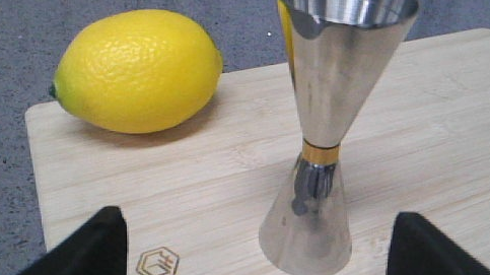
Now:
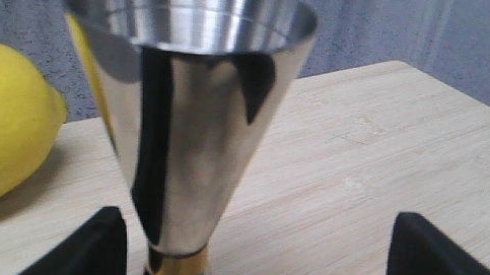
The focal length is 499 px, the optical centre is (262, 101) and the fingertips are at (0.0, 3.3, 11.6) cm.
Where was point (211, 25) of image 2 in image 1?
[350, 6]
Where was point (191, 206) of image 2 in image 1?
[336, 114]
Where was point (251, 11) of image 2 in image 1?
out of view
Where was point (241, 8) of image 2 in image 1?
out of view
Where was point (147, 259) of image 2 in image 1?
[301, 148]
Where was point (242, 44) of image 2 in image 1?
[370, 18]
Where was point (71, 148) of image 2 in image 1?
[221, 93]
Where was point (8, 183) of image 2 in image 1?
[190, 112]
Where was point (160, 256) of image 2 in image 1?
[310, 146]
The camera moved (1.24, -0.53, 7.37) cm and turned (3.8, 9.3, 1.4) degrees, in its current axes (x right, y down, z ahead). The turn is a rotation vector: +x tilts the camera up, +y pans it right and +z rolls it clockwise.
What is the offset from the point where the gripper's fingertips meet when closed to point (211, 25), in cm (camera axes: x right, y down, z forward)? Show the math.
In image 1: (350, 6)
Lens distortion: small
Without the rotation = (350, 6) rotated by (-3.8, -9.3, -1.4) degrees = (266, 40)
Shift in x = 266 - 211 = 55 px
Pixels from centre = 266 - 262 = 4 px
Depth = (focal length * move right - pixels from centre * move ahead) / shift = (499 * 1.24 - 4 * 7.37) / 55 = (618.76 - 29.48) / 55 = 589.28 / 55 = 10.7 cm
Right of the camera = (x - centre x) * depth / focal length = (211 - 262) * 10.7 / 499 = -1.1 cm
Down from the camera = (y - centre y) * depth / focal length = (25 - 101) * 10.7 / 499 = -1.6 cm
From the fingertips = (right, down, depth) - fingertips = (-1.1, -1.6, 10.7) - (0.0, 3.3, 11.6) = (-1.1, -4.9, -0.9) cm
Would closing now pinch that exact spot? no
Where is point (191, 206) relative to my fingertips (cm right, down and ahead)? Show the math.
In image 1: (336, 114)
Lens distortion: small
Without the rotation = (336, 114) rotated by (-3.8, -9.3, -1.4) degrees = (255, 146)
Shift in x = 255 - 191 = 64 px
Pixels from centre = 255 - 262 = -7 px
Depth = (focal length * move right - pixels from centre * move ahead) / shift = (499 * 1.24 - (-7) * 7.37) / 64 = (618.76 - (-51.59)) / 64 = 670.35 / 64 = 10.5 cm
Right of the camera = (x - centre x) * depth / focal length = (191 - 262) * 10.5 / 499 = -1.5 cm
Down from the camera = (y - centre y) * depth / focal length = (206 - 101) * 10.5 / 499 = 2.2 cm
From the fingertips = (right, down, depth) - fingertips = (-1.5, 2.2, 10.5) - (0.0, 3.3, 11.6) = (-1.5, -1.1, -1.1) cm
Would closing now pinch that exact spot? maybe
